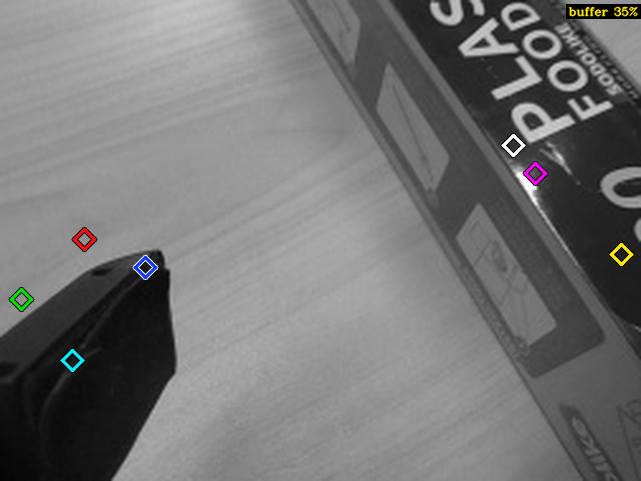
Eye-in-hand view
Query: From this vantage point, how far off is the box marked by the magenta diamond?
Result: 121 mm
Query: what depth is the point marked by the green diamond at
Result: 157 mm
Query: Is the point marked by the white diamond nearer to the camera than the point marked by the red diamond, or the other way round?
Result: the point marked by the white diamond
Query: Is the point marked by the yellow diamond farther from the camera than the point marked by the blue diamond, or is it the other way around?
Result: the point marked by the yellow diamond
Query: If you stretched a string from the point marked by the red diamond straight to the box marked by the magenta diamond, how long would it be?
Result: 126 mm
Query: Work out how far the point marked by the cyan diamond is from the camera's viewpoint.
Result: 69 mm
